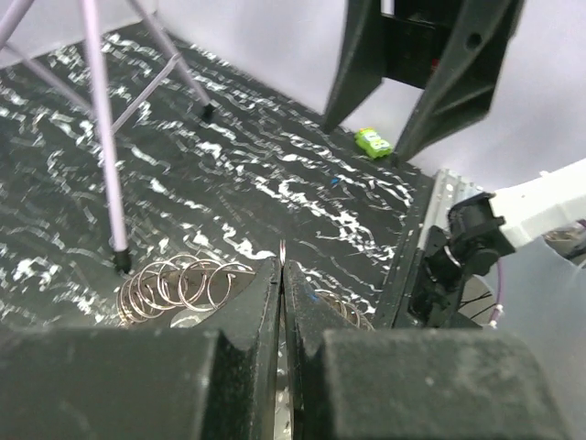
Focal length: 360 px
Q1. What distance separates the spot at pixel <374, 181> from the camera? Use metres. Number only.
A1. 0.674

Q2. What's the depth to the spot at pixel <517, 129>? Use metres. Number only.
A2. 0.652

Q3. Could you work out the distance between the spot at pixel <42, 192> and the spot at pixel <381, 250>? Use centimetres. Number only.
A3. 48.9

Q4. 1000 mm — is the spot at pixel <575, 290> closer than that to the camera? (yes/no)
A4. Yes

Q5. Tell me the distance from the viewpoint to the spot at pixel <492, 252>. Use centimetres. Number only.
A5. 46.2

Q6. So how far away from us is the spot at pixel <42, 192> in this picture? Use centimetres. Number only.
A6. 46.2

